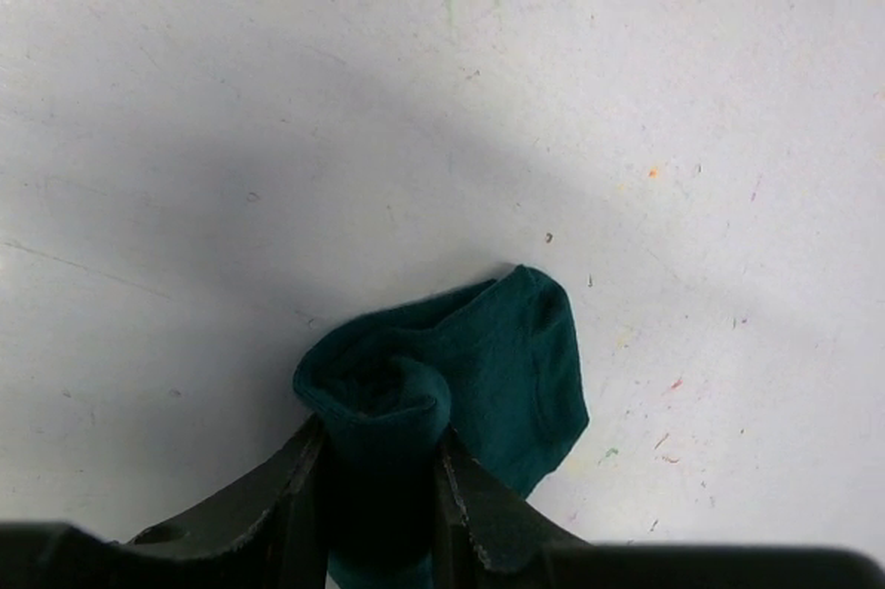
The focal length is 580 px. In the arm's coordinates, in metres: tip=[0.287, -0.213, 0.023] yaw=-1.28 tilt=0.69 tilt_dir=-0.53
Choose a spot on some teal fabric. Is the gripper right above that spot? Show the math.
Teal fabric: at (477, 359)
Going straight down, the gripper lands at: (384, 428)
Offset right in the picture ≈ 0.029 m
Offset up in the picture ≈ 0.012 m
Picture right, in the arm's axes = (cos(yaw), sin(yaw)) = (cos(-1.28), sin(-1.28)) = (0.287, -0.958)
Picture up, in the arm's axes = (-sin(yaw), cos(yaw)) = (0.958, 0.287)
Move = offset right × picture right + offset up × picture up = 0.029 × (0.287, -0.958) + 0.012 × (0.958, 0.287) = (0.020, -0.024) m
Goal = tip + move = (0.287, -0.213) + (0.020, -0.024) = (0.307, -0.237) m
Length of the move = √(0.020² + (-0.024)²) = 0.031 m
Lined up (within 0.02 m)? 0.031 ≥ 0.02, so no
